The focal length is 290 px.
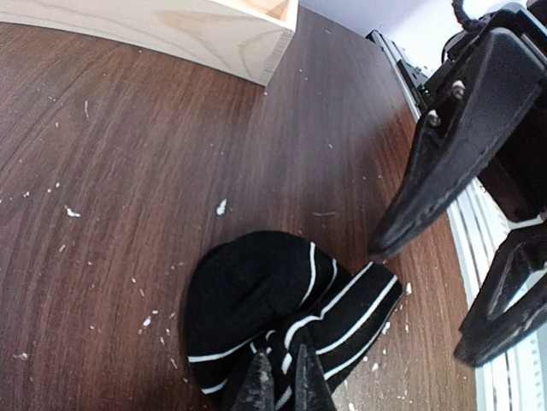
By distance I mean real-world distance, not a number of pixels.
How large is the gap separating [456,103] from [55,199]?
16.9 cm

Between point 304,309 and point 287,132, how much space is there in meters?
0.12

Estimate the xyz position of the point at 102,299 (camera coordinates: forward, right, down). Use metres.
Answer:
(0.091, -0.067, 0.032)

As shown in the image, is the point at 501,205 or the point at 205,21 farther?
the point at 205,21

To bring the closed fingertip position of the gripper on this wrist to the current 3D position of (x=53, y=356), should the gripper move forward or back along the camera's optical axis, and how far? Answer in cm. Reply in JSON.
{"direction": "back", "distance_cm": 2.2}

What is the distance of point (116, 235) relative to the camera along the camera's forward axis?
10.4cm

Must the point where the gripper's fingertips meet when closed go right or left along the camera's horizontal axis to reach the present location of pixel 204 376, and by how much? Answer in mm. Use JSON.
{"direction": "left", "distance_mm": 28}

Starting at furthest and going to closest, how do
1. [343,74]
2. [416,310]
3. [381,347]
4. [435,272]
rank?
[343,74], [435,272], [416,310], [381,347]

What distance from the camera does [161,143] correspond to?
13.4 centimetres

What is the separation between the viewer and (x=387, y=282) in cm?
9.9

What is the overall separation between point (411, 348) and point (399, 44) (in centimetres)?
53.0

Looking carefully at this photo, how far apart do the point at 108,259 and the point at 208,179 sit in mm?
61

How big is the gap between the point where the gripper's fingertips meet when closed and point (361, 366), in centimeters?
5.0

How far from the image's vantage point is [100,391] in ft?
0.24

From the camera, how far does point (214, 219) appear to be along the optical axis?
127 mm

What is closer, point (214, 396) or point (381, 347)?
point (214, 396)

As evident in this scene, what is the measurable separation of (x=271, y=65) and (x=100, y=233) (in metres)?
0.15

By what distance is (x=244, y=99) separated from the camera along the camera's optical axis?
176 mm

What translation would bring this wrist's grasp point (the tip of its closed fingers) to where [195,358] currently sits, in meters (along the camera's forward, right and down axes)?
(-0.002, -0.032, -0.001)

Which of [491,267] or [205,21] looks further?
[205,21]

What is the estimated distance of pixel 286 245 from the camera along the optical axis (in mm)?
115

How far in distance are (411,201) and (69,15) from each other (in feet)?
0.80

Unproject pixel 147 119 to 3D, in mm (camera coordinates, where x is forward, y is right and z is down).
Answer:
(138, -72, -51)

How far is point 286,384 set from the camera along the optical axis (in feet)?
0.23

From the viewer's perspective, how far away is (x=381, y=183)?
0.19 m

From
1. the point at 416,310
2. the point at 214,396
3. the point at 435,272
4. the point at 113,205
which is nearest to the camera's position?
the point at 214,396

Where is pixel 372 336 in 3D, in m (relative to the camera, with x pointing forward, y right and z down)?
(0.097, 0.034, 0.046)
